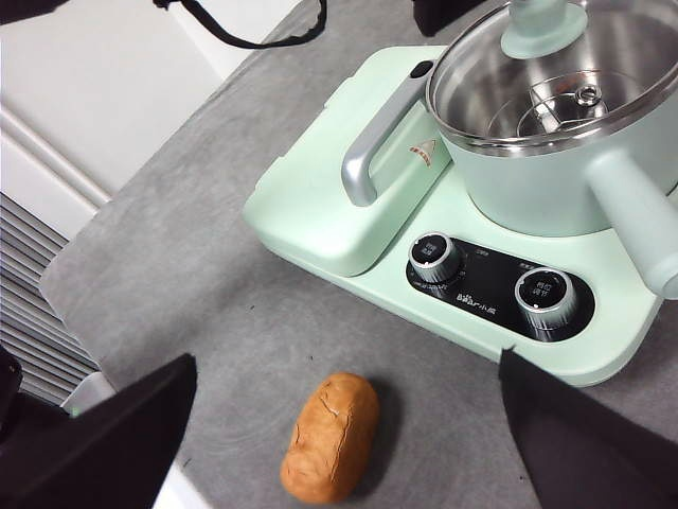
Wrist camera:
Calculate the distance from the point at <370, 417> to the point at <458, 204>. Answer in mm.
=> roughly 177 mm
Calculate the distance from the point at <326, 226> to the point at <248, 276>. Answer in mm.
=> roughly 185 mm
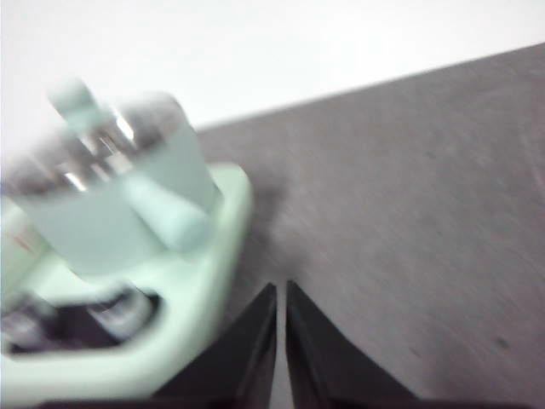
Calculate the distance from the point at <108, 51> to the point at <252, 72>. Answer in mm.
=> roughly 264 mm
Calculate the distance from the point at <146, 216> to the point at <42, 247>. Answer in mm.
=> roughly 172 mm
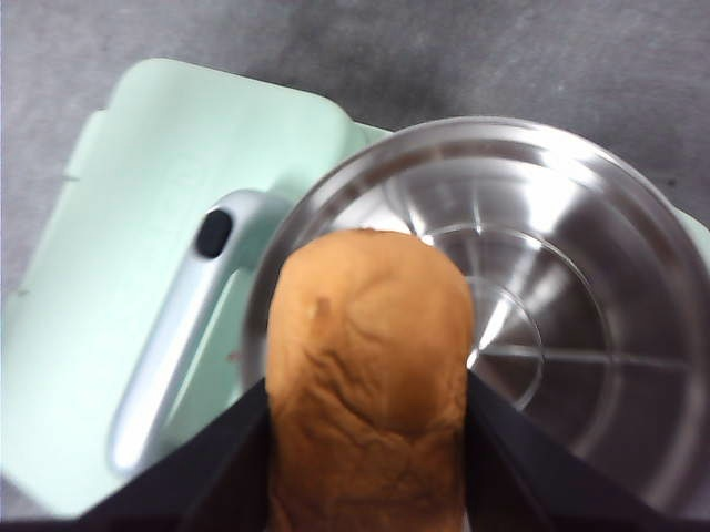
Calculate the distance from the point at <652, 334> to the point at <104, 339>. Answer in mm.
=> roughly 252 mm
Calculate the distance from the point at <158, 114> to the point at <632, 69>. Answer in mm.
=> roughly 277 mm
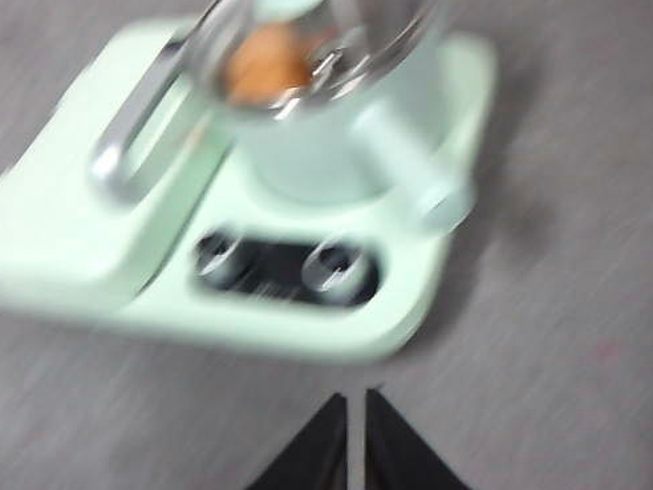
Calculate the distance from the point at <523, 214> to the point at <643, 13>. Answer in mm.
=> roughly 221 mm
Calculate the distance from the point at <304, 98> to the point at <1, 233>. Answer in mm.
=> roughly 253 mm
